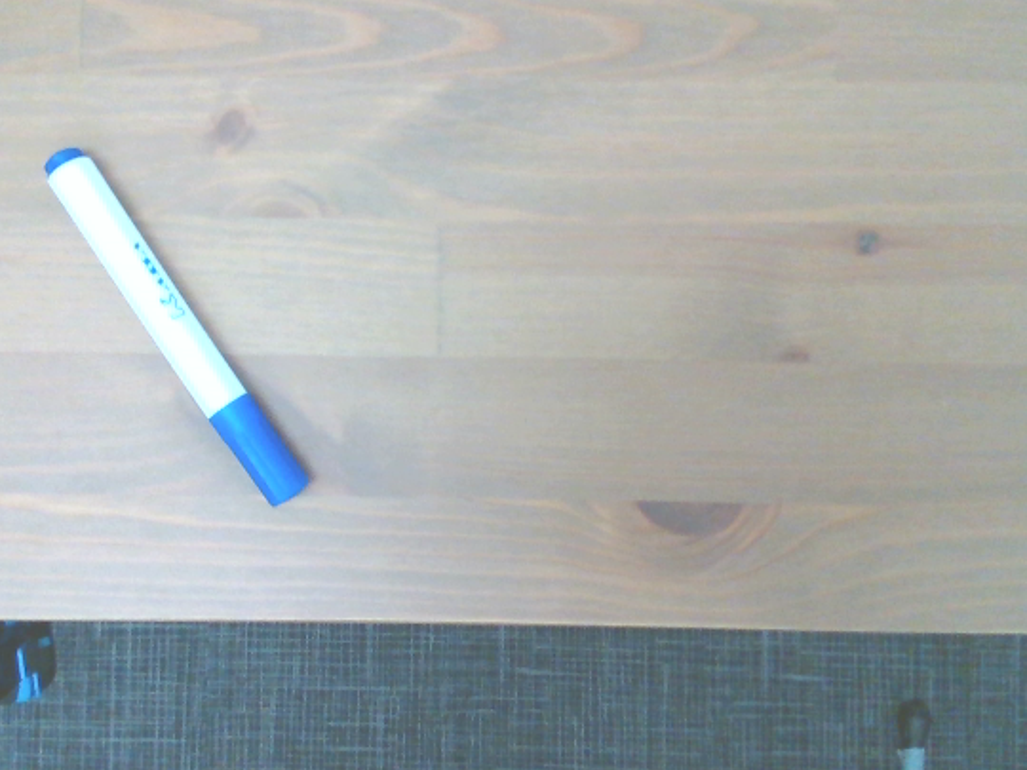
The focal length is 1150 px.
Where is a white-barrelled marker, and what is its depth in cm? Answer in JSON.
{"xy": [172, 324], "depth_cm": 36.3}
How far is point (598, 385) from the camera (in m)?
0.379
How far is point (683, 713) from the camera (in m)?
1.075
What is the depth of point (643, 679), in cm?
107.7
